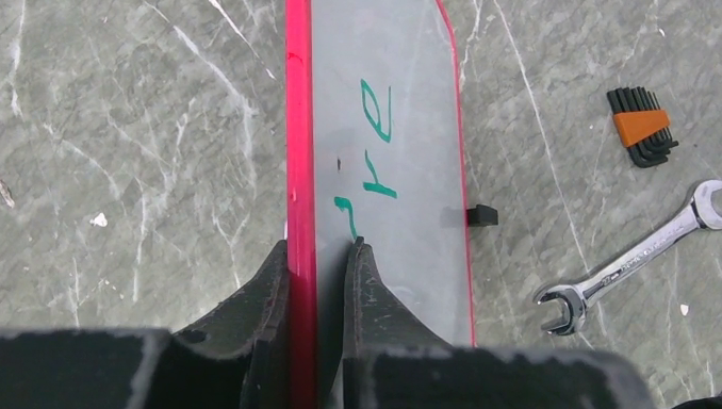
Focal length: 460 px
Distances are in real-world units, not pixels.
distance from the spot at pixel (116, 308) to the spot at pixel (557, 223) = 37.1 cm
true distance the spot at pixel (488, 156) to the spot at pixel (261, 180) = 19.8 cm
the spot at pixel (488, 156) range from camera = 40.8 cm
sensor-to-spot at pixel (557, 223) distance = 40.9 cm
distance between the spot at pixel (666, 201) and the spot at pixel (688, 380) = 15.7 cm
